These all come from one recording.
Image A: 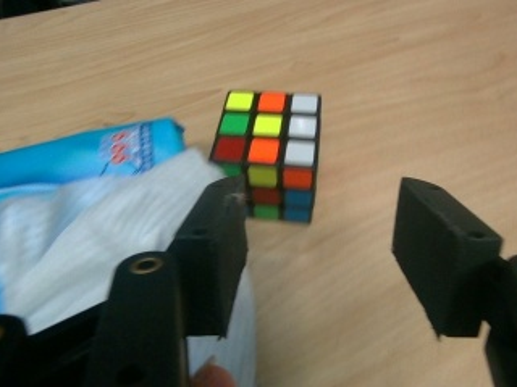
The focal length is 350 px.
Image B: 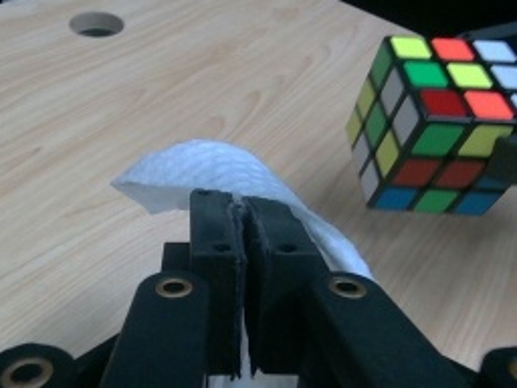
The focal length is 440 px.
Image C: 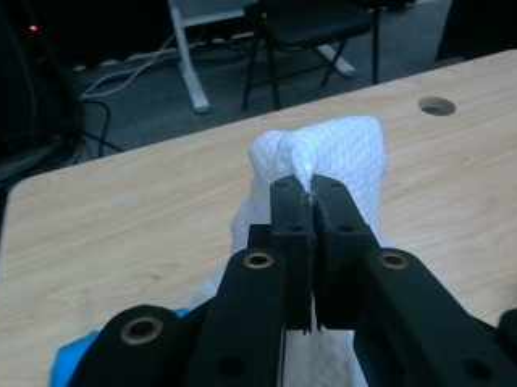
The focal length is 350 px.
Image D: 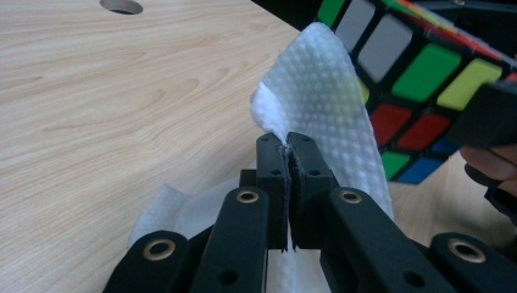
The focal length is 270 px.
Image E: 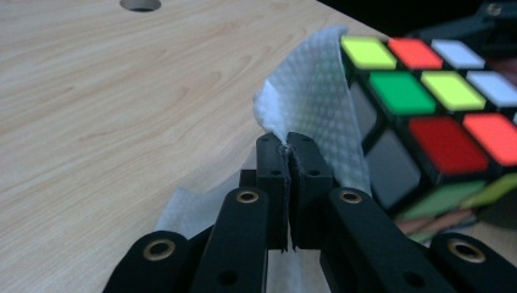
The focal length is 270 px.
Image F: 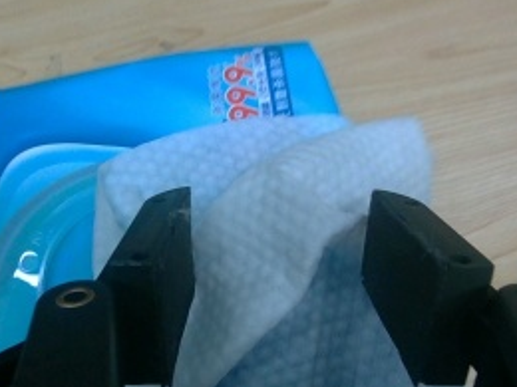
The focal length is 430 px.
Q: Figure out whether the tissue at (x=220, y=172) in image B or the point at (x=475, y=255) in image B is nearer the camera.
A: The tissue at (x=220, y=172) in image B
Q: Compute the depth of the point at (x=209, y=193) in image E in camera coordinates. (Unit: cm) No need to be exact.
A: About 18cm
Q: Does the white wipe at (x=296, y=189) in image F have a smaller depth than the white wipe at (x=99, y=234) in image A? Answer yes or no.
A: Yes
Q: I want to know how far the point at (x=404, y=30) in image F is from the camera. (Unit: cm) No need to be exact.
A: About 23cm
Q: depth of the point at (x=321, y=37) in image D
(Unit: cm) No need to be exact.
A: About 9cm
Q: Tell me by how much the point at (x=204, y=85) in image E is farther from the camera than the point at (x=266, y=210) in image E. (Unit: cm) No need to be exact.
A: About 19cm
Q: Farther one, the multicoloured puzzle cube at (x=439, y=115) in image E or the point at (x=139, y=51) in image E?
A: The point at (x=139, y=51) in image E
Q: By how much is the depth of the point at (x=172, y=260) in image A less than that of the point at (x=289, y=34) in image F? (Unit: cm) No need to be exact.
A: 16cm
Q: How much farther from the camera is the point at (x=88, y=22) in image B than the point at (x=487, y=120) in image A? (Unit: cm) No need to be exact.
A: 15cm
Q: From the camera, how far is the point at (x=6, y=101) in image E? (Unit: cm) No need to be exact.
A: About 21cm
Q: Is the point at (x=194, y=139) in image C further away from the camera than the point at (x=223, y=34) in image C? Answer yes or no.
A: No
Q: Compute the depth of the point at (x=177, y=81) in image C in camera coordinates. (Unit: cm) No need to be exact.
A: About 179cm
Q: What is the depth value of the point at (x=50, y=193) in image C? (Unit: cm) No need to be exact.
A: About 41cm
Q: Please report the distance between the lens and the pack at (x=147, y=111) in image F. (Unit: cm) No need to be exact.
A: About 13cm
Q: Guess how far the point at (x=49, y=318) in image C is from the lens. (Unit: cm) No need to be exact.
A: About 30cm
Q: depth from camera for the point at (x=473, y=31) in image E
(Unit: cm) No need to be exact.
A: About 10cm
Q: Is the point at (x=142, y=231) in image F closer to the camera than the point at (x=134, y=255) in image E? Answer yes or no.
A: No
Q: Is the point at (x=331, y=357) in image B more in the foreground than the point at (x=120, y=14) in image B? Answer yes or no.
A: Yes
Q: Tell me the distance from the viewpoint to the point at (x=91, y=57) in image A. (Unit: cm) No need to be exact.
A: About 34cm
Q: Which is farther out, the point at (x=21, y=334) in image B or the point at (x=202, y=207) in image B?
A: The point at (x=21, y=334) in image B
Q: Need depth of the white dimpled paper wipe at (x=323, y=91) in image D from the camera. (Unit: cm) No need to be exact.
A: About 9cm
